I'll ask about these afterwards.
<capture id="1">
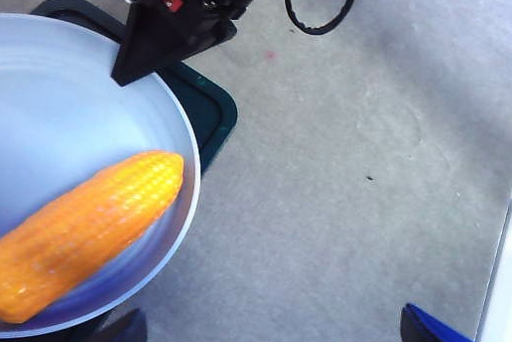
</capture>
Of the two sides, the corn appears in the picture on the left.
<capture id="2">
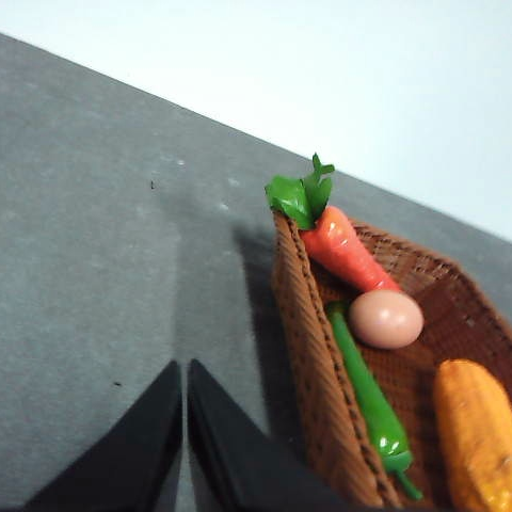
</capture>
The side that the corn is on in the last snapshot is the right.
